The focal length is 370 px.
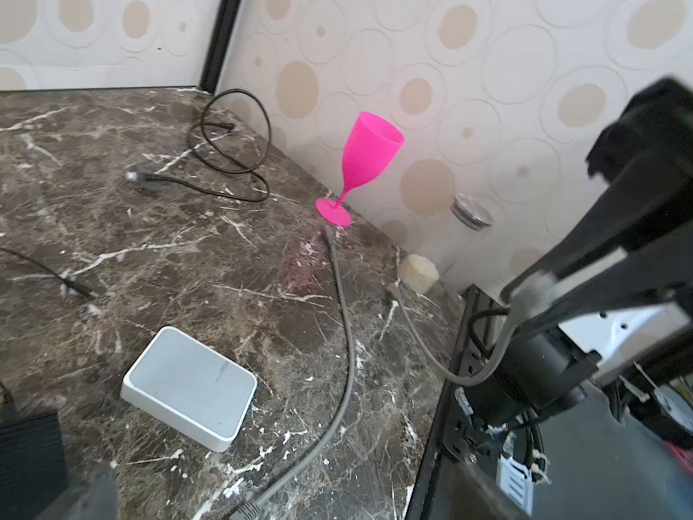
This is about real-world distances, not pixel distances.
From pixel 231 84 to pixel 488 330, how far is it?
728 millimetres

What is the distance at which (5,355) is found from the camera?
0.813 ft

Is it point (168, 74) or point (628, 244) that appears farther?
point (168, 74)

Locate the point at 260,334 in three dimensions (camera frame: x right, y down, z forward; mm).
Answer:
(-101, 80, 406)

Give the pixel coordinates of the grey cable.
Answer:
(351, 359)

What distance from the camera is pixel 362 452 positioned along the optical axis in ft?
1.235

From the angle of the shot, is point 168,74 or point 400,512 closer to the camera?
point 400,512

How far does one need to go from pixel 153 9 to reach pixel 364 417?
73.4cm

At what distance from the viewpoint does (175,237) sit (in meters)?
0.437

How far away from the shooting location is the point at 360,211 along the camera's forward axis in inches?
32.31

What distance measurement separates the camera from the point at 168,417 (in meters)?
0.278

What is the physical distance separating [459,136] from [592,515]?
1.809 feet

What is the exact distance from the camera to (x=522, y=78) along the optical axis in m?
0.652

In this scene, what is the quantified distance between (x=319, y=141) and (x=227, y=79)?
10.75 inches

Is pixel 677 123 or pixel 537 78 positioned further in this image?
pixel 537 78

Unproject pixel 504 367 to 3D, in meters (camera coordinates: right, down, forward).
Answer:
(0.169, 0.112, 0.440)

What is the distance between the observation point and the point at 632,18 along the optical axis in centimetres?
59.1

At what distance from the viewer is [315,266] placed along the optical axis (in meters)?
0.550
